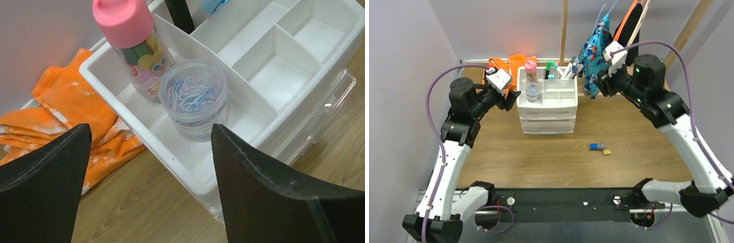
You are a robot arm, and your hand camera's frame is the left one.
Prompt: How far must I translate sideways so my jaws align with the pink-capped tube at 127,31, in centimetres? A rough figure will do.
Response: left 2

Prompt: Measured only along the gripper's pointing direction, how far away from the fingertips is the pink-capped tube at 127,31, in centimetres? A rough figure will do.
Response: 10

